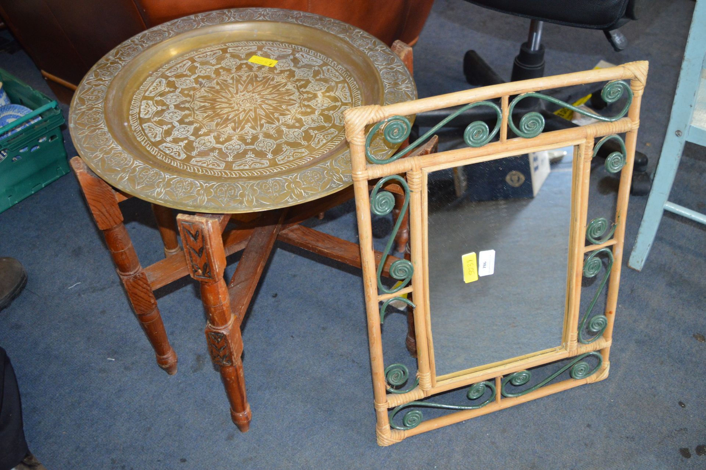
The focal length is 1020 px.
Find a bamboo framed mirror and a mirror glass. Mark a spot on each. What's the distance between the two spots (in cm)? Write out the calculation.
Bamboo framed mirror: pixel (492, 251), depth ~ 197.0 cm
Mirror glass: pixel (499, 257), depth ~ 198.9 cm
Gap in the image plane ~ 2.1 cm
Depth gap = 198.9 - 197.0 = 1.9 cm
Total distance = sqrt(gap in the image plane**2 + depth gap**2) = sqrt(2.1**2 + 1.9**2) = 2.8 cm
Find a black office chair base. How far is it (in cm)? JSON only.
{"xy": [553, 121], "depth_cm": 266.7}
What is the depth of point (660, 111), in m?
2.936
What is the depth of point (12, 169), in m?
2.639
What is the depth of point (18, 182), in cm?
268.4
